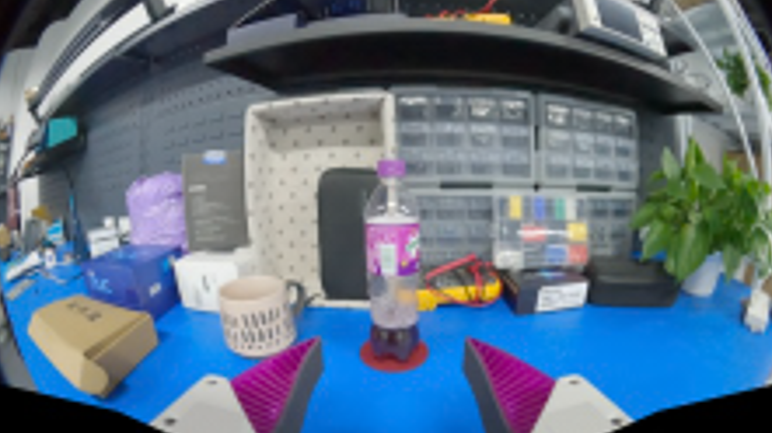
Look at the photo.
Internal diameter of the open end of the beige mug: 9 cm
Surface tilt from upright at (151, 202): 4°
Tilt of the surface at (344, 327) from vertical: 90°
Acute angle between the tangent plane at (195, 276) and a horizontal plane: 86°
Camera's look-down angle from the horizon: 9°
